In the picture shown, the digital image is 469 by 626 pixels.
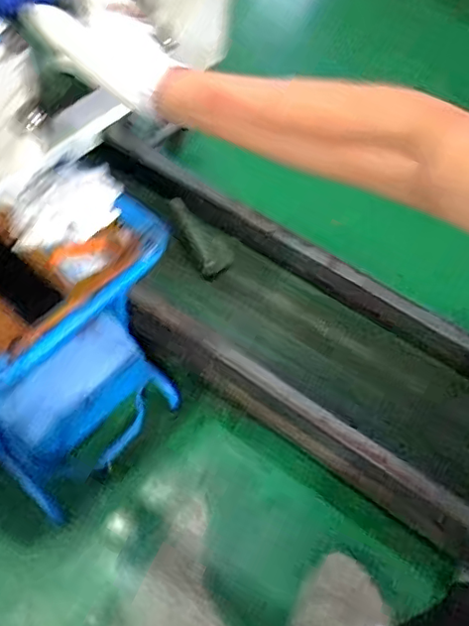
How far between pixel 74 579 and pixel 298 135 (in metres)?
1.028

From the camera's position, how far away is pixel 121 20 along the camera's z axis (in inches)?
19.56

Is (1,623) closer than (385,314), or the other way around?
(1,623)

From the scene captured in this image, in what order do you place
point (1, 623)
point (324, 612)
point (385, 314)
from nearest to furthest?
point (1, 623) → point (324, 612) → point (385, 314)

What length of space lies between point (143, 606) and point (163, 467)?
0.272 metres

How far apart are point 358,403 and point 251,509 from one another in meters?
0.334

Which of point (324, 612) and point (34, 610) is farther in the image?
point (324, 612)

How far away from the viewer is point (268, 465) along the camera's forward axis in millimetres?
1333

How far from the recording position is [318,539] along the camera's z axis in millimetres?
1289

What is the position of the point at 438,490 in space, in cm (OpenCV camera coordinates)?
(37.0, 32.3, 112.1)

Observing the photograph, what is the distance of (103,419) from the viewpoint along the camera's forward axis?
1.238 meters

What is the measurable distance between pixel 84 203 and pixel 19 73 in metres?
0.356

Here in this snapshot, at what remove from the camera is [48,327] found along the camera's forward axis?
0.776 metres

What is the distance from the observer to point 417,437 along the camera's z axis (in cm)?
128.7

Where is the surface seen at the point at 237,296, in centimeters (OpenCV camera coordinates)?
(0.4, -4.3, 135.8)

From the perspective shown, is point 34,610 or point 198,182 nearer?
point 34,610

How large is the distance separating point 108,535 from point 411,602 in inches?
24.55

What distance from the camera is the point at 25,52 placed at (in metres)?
0.514

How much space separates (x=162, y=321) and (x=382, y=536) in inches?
25.58

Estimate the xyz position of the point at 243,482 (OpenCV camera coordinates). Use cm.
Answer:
(1.5, 37.9, 132.2)

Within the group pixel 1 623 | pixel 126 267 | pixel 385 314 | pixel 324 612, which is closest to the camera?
pixel 126 267

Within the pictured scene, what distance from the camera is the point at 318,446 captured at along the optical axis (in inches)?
50.67

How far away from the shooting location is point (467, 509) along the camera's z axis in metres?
1.106
